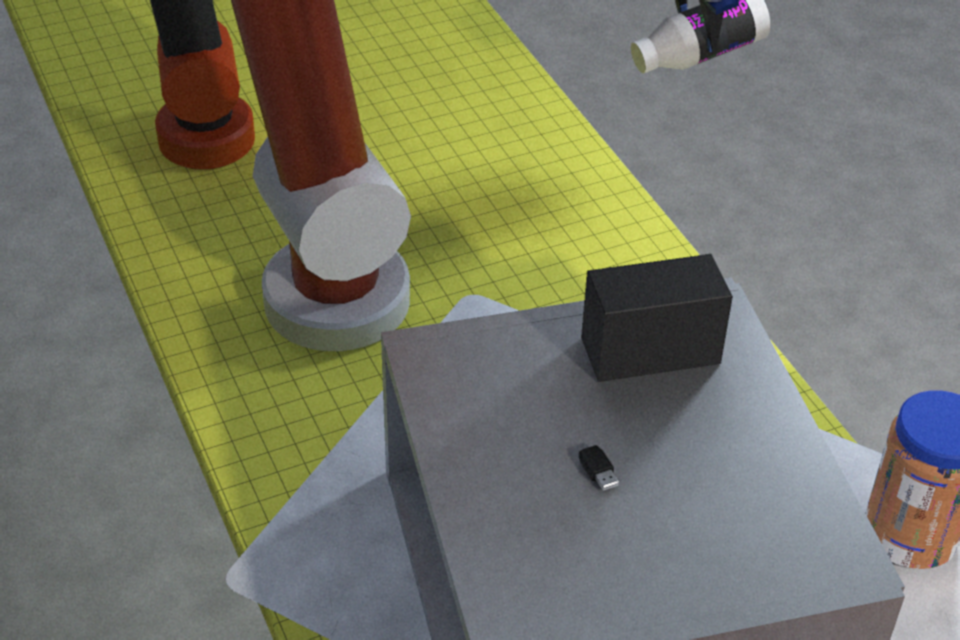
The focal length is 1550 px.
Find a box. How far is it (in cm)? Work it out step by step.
Location: (655, 317)
Edges: (582, 327), (730, 306)
Apparent size = √((730 - 582)² + (327 - 306)²) = 149 px
Actual size ≈ 11.0 cm
Distance from the camera = focal length · actual size / apparent size = 1550 · 11.0 / 149 = 114.4 cm
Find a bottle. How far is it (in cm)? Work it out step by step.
Location: (690, 37)
Edges: (633, 59), (766, 8)
Apparent size = √((766 - 633)² + (59 - 8)²) = 142 px
Actual size ≈ 13.1 cm
Distance from the camera = focal length · actual size / apparent size = 1550 · 13.1 / 142 = 143.0 cm
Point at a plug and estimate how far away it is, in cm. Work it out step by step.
Location: (598, 466)
Edges: (585, 448), (611, 487)
Apparent size = √((611 - 585)² + (487 - 448)²) = 47 px
Actual size ≈ 3.4 cm
Distance from the camera = focal length · actual size / apparent size = 1550 · 3.4 / 47 = 112.1 cm
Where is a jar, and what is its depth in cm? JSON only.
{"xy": [920, 483], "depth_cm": 116.3}
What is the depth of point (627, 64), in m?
3.342
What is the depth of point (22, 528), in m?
2.394
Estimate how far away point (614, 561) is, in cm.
103.1
